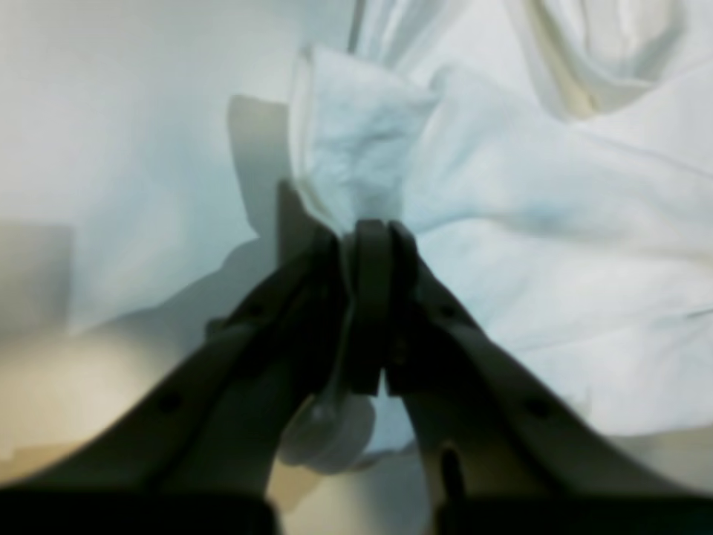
- Tell me the distance from the viewpoint to the surface at (472,194). (Unit: cm) Roughly is fine. Tell me briefly.
- About 14 cm from the camera.
- Tell me the distance from the viewpoint to the surface at (535,316). (Unit: cm) Roughly is fine. Tell me briefly.
- About 15 cm from the camera.
- Tell me the distance from the viewpoint to the surface at (273,98). (Unit: cm) Roughly is fine. Tell me briefly.
- About 14 cm from the camera.
- Tell me the distance from the viewpoint to the surface at (39,353). (Unit: cm) Roughly is fine. Tell me briefly.
- About 14 cm from the camera.
- Tell me the distance from the viewpoint to the surface at (450,111). (Unit: cm) Roughly is fine. Tell me briefly.
- About 13 cm from the camera.
